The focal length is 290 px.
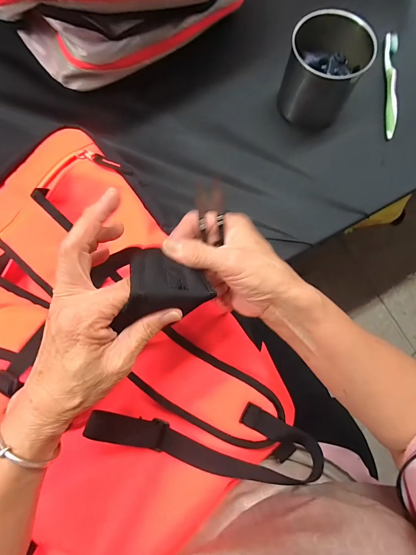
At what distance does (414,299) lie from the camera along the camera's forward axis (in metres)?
1.169

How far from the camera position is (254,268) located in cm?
23.1

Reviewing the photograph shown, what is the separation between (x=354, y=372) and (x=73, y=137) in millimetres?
392

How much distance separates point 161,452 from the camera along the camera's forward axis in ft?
1.096

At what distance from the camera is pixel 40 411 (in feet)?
0.640

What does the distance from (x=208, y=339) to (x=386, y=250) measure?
1121 millimetres

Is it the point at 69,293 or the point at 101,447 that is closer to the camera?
the point at 69,293

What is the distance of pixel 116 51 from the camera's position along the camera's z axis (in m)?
0.383

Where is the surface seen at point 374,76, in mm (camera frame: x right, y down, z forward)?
(259, -312, 452)

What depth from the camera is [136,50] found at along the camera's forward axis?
1.295ft

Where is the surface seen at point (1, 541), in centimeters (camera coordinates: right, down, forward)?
(-13.6, 17.4, 19.1)

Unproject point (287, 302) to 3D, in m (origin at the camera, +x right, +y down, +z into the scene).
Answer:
(0.067, 0.021, 0.245)

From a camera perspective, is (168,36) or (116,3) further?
(168,36)

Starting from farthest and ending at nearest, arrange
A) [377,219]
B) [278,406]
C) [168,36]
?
[377,219]
[168,36]
[278,406]

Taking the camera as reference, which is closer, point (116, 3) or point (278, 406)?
point (278, 406)

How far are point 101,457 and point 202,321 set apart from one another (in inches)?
7.66

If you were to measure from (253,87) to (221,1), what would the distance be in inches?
4.87

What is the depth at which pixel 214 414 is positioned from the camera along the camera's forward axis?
32.5 cm

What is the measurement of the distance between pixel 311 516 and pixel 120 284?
0.228 m

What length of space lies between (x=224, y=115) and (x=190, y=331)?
13.32 inches

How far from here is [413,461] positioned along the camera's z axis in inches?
9.92

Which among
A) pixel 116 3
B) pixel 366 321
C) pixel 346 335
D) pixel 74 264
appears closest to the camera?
pixel 74 264

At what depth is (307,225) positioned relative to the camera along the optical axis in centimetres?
41.4
